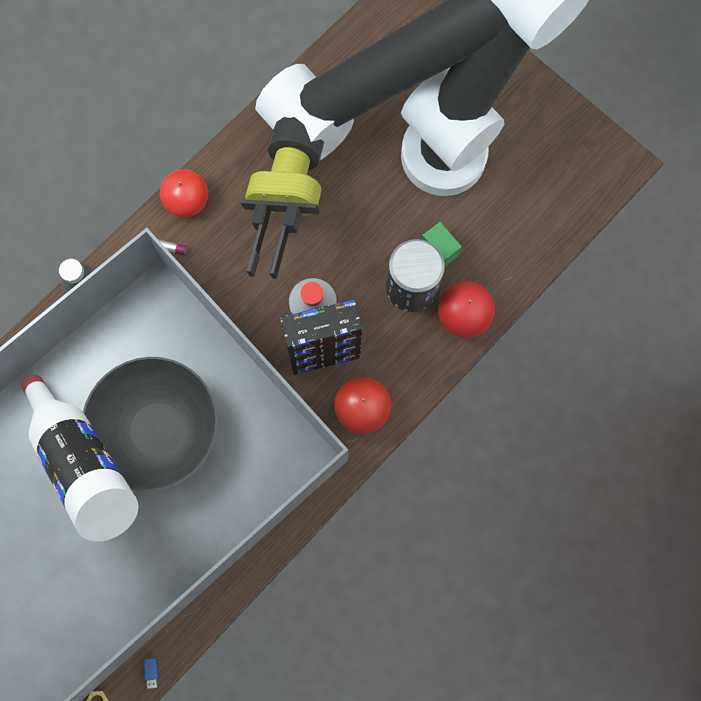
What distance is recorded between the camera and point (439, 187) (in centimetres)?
147.2

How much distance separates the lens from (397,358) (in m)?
1.45

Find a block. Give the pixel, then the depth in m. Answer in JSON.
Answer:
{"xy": [443, 242], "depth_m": 1.442}

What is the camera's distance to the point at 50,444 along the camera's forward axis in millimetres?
1255

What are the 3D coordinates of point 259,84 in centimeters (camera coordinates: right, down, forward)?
(-21.3, -62.0, 238.6)

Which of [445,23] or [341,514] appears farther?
[341,514]

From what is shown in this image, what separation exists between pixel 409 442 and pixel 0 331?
3.047 ft

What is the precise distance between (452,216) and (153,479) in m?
0.57

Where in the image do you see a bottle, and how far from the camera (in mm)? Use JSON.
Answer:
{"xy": [78, 465], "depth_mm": 1210}

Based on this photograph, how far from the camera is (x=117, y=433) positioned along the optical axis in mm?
1407

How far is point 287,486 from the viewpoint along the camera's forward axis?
4.605 ft

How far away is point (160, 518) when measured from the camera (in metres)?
1.39

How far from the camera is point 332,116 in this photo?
4.563ft

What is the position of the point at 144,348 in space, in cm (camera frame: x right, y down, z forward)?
(-29.1, -0.3, 144.5)

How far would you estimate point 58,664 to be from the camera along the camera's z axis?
134.9 cm

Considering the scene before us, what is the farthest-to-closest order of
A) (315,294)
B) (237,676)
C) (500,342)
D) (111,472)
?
(500,342) → (237,676) → (315,294) → (111,472)

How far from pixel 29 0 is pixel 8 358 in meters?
1.40

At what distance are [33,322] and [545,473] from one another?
1.23 metres

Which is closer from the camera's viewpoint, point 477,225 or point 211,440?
point 211,440
